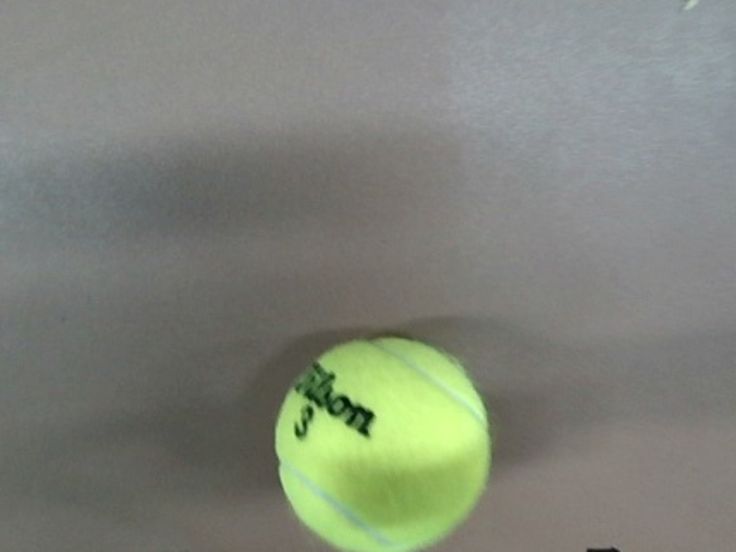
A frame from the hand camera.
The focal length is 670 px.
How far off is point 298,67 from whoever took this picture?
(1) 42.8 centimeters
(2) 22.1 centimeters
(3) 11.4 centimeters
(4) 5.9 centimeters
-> (2)
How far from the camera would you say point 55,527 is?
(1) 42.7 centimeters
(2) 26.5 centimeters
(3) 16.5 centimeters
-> (2)
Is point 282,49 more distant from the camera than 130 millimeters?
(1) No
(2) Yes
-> (2)
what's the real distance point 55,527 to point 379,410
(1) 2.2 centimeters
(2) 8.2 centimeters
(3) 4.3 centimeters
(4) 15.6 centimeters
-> (4)
